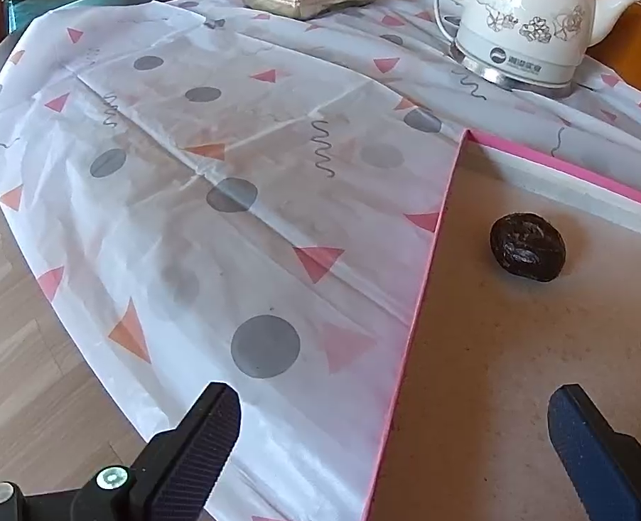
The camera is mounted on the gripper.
the spot at (472, 6) to the spot at (411, 301) depth separation:
7 in
the spot at (353, 333) z-depth:
8 in
more remote of the white kettle at (529, 13) and the spot at (178, 374):
the white kettle at (529, 13)
measured depth of the spot at (290, 36):
17 in
